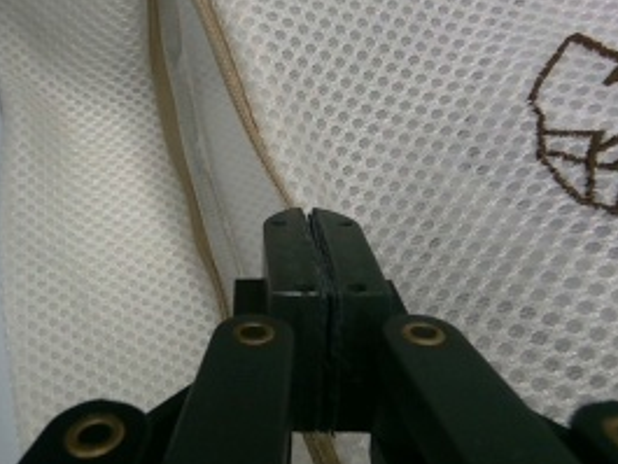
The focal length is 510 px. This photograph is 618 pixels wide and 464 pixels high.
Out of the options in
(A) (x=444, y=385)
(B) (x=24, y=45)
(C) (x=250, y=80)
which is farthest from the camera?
(B) (x=24, y=45)

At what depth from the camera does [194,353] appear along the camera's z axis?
0.537 feet

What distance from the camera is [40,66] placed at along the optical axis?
18.3 cm

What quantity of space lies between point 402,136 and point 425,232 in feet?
0.10

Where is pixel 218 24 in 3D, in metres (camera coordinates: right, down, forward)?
(-0.025, -0.058, 0.138)

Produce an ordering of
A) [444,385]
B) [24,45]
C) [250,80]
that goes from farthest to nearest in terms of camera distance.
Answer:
[24,45], [250,80], [444,385]

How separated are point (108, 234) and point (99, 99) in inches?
2.17

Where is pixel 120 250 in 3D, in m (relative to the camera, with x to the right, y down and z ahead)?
(-0.065, 0.006, 0.170)

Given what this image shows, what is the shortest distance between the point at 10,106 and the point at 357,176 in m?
0.13

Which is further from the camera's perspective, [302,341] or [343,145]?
[343,145]

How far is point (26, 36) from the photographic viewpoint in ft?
0.59

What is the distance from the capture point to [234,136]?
0.14m

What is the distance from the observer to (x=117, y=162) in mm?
182

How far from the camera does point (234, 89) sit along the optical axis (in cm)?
13.8

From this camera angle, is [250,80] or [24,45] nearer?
[250,80]

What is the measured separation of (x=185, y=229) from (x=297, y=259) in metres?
0.10

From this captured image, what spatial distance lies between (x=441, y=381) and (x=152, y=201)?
0.14 m

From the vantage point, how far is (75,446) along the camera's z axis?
5.2cm

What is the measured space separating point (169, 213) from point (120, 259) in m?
0.02

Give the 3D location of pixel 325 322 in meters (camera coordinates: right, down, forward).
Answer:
(0.002, 0.014, 0.080)

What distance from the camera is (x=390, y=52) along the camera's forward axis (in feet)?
0.49

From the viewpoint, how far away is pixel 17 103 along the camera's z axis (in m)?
0.18

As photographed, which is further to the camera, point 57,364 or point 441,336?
point 57,364
